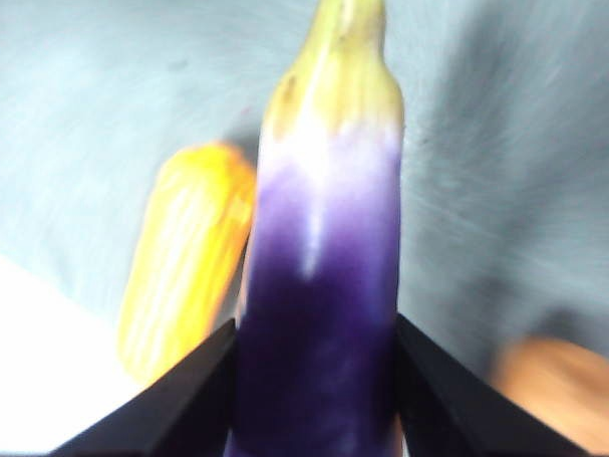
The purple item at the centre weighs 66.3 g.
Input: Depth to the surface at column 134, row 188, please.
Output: Close to 24.5 centimetres.
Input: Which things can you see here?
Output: Eggplant, yellow-orange elongated object, orange-brown rounded object, black gripper fingers, grey surface.
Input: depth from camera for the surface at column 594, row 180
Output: Roughly 18.3 centimetres from the viewpoint.
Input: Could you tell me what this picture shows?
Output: A purple eggplant with a yellowish top sits between two black gripper fingers over a grey surface, with a yellow-orange object beside it and a blurry orange-brown one in the corner.
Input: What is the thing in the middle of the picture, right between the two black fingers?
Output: It looks like an eggplant, possibly a toy one.
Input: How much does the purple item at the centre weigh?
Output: It weighs 66.3 g.
